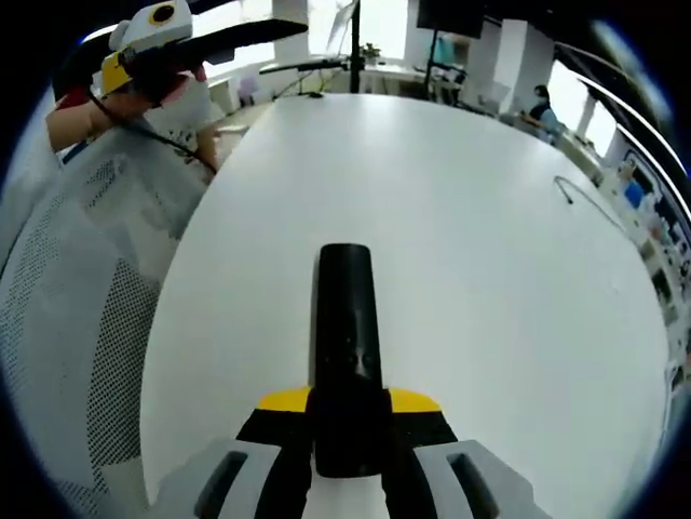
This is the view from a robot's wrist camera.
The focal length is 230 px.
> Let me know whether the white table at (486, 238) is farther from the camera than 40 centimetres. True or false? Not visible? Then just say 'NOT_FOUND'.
false
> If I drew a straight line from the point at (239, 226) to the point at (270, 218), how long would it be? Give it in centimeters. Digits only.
3.1
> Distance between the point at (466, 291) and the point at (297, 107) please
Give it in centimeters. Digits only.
52.2
